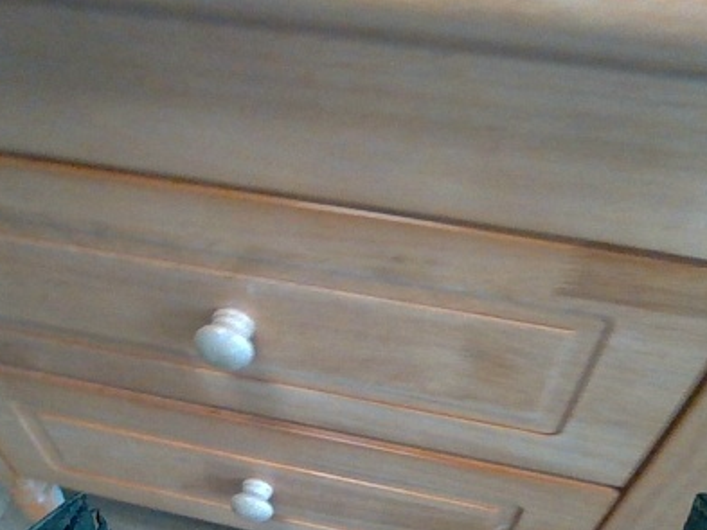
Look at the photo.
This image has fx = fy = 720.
**Question:** The round pale drawer knob @ [223, 344] — how wide is it in reality? Give it in cm. Digits only.
**Answer:** 2.3

**Question:** Estimate the distance between the camera and the round pale drawer knob @ [223, 344]. Give it in cm. Digits only.
**Answer:** 28.9

